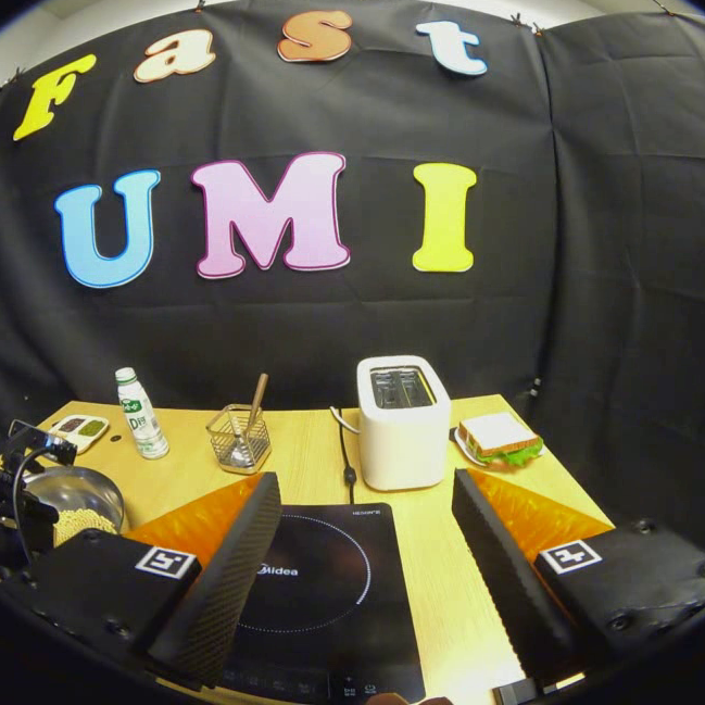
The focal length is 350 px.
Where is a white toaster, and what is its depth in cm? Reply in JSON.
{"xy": [402, 399], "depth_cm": 47.0}
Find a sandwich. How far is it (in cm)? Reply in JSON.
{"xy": [494, 437], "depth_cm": 49.8}
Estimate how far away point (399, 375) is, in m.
0.559
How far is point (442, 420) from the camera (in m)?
0.431
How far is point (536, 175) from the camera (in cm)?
81.6
